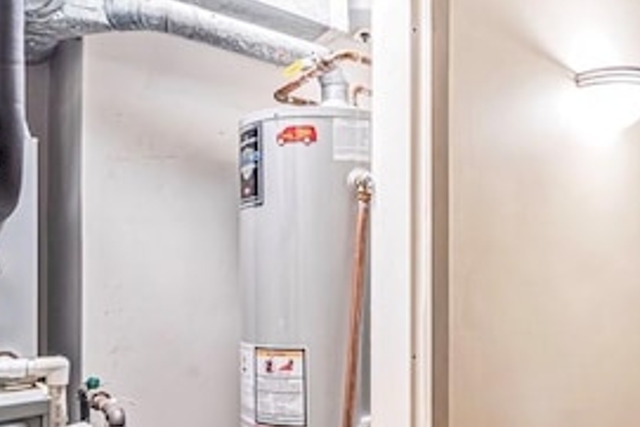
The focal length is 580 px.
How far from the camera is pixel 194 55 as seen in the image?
2327mm

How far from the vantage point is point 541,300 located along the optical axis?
4.62 ft

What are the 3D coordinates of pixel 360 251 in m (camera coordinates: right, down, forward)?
(0.13, 0.11, 1.61)

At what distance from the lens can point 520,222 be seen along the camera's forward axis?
4.53 feet

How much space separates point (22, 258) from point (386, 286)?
0.79m

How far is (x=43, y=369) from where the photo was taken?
1.34 metres

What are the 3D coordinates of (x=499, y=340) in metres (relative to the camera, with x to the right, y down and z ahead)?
(0.44, 0.31, 1.31)

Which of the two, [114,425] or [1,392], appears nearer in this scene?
[1,392]

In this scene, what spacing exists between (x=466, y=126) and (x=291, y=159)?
2.04 feet

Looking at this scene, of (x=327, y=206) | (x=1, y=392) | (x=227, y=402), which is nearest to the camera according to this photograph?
(x=1, y=392)

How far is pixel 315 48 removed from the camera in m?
2.31

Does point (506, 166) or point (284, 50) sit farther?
point (284, 50)

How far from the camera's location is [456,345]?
1.24 meters

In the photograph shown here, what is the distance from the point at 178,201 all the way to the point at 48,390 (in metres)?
1.03

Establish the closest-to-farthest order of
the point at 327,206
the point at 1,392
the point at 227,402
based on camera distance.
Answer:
the point at 1,392 → the point at 327,206 → the point at 227,402

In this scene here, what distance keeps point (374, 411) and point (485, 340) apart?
308mm

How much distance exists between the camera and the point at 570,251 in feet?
4.88

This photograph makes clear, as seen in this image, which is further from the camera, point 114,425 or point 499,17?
point 114,425

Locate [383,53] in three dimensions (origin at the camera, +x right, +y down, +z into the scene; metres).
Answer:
(0.16, -0.35, 1.34)

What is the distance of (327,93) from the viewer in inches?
75.8

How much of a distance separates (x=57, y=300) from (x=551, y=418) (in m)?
1.69

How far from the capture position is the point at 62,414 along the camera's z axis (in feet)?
5.22

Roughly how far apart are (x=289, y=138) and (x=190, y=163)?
2.08ft
